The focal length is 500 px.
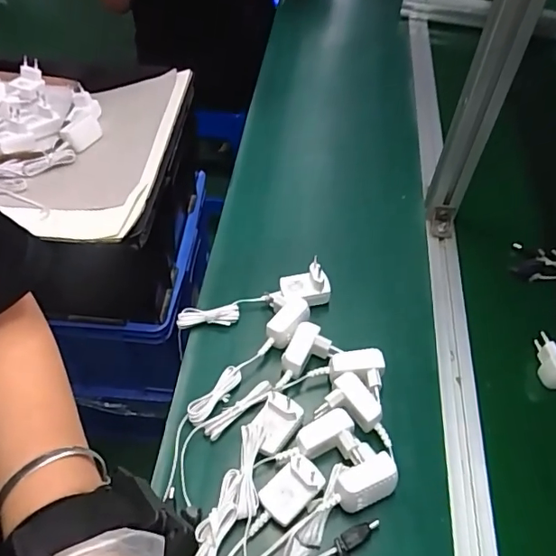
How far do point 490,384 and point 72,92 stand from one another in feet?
2.695

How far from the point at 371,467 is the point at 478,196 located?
126.3cm

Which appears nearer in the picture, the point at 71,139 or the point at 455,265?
the point at 455,265

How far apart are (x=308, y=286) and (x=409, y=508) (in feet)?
0.913

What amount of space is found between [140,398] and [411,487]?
0.729m

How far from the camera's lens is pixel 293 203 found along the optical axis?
0.919 metres

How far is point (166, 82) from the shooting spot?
917mm

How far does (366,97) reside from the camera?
93.8cm

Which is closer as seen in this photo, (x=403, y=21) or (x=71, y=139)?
(x=71, y=139)

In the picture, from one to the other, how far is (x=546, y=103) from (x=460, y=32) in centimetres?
28.0

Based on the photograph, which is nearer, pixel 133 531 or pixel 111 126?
pixel 133 531

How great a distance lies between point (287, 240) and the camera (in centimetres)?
90.7

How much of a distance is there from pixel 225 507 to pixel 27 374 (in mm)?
242

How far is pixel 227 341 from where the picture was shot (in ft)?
2.051

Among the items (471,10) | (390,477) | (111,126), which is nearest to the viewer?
(390,477)

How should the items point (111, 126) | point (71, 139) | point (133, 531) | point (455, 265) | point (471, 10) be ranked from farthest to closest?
point (471, 10) > point (111, 126) > point (71, 139) > point (455, 265) > point (133, 531)

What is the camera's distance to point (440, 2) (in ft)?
3.813

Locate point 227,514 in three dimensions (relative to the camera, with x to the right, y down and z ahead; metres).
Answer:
(-0.047, 0.218, 0.463)

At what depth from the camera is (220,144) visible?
7.300ft

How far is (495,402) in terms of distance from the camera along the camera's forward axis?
0.636 meters

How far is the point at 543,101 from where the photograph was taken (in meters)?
1.236

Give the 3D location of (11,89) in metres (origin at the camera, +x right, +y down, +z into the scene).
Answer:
(-0.465, -0.328, 0.874)

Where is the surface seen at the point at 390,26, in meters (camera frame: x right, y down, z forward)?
(0.268, -0.599, 1.195)
